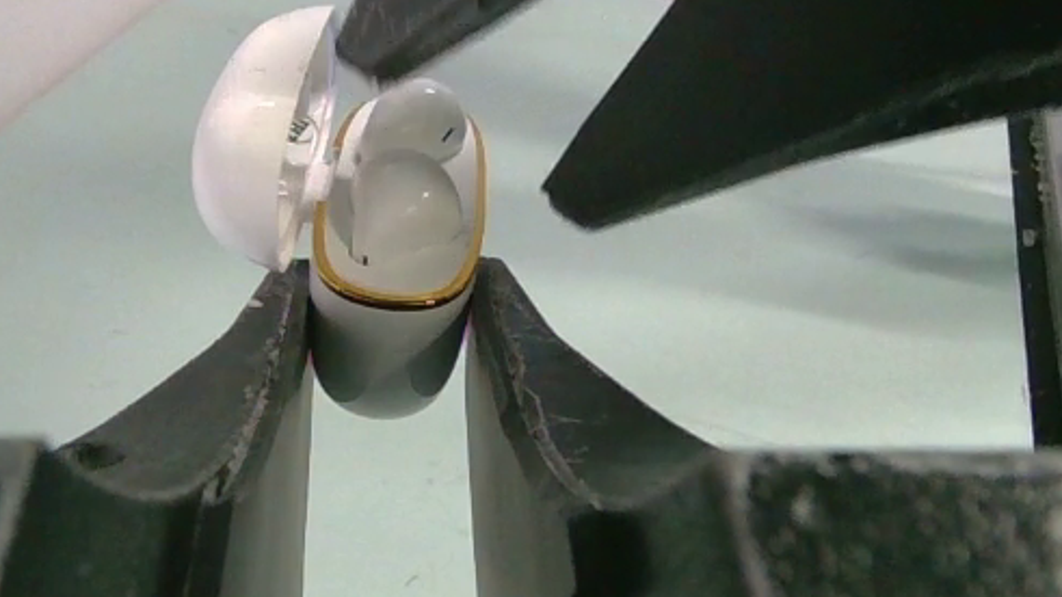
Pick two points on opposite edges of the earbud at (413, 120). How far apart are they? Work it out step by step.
Physical size ≈ 1.3 cm
Edge pixels: (365, 121), (465, 119)
Size in the image = √((465 - 365)² + (121 - 119)²) = 100 px
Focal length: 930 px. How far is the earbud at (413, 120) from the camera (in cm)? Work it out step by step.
Depth = focal length × physical size / size in the image = 930 × 1.3 / 100 = 12.1 cm
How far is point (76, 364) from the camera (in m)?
0.525
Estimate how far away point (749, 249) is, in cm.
54.6
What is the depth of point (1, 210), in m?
0.648
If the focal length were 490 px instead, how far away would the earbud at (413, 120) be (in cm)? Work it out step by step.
Depth = focal length × physical size / size in the image = 490 × 1.3 / 100 = 6.4 cm
